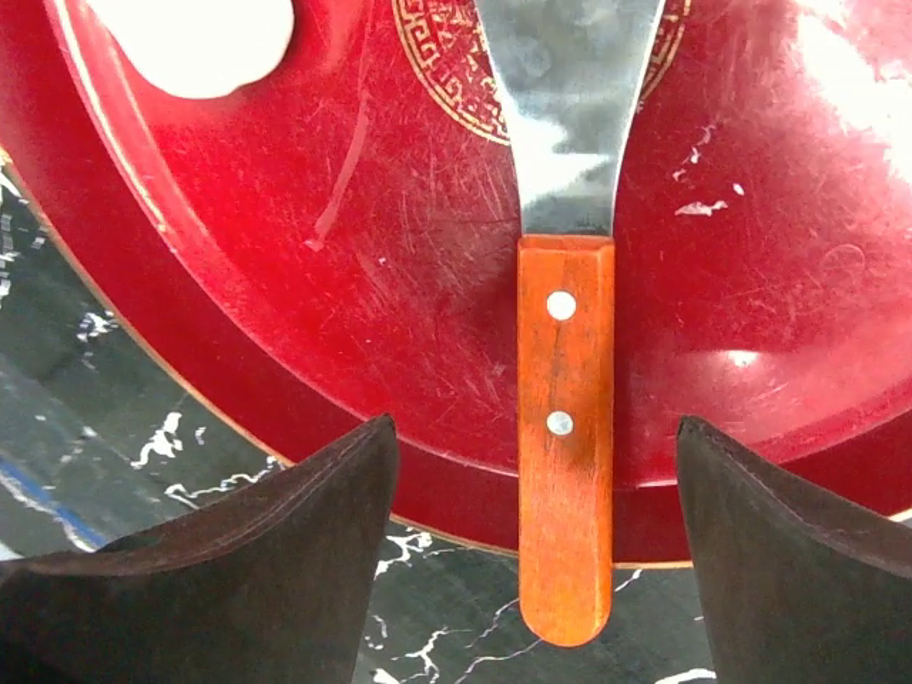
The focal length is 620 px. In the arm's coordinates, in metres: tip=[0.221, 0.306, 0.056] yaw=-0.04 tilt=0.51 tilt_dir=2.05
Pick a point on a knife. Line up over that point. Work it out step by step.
Knife: pixel (569, 46)
Spot straight below the gripper: (519, 404)
Gap right in the picture ≈ 0.008 m
Gap up in the picture ≈ 0.082 m
Picture right, in the arm's axes = (cos(yaw), sin(yaw)) = (cos(-0.04), sin(-0.04)) = (0.999, -0.040)
Picture up, in the arm's axes = (-sin(yaw), cos(yaw)) = (0.040, 0.999)
Move = gap right · picture right + gap up · picture up = 0.008 · (0.999, -0.040) + 0.082 · (0.040, 0.999) = (0.011, 0.082) m
Target = tip + move = (0.221, 0.306) + (0.011, 0.082) = (0.232, 0.388) m
Length of the move = √(0.011² + 0.082²) = 0.083 m
Lined up before the move (within 0.02 m)? 0.083 ≥ 0.02, so no
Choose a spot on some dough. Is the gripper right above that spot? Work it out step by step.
Dough: pixel (203, 46)
Spot straight below the gripper: (519, 404)
Gap right in the picture ≈ -0.078 m
Gap up in the picture ≈ 0.082 m
Picture right, in the arm's axes = (cos(yaw), sin(yaw)) = (cos(-0.04), sin(-0.04)) = (0.999, -0.040)
Picture up, in the arm's axes = (-sin(yaw), cos(yaw)) = (0.040, 0.999)
Move = gap right · picture right + gap up · picture up = -0.078 · (0.999, -0.040) + 0.082 · (0.040, 0.999) = (-0.075, 0.085) m
Target = tip + move = (0.221, 0.306) + (-0.075, 0.085) = (0.146, 0.391) m
Length of the move = √((-0.075)² + 0.085²) = 0.113 m
Lined up (within 0.02 m)? 0.113 ≥ 0.02, so no
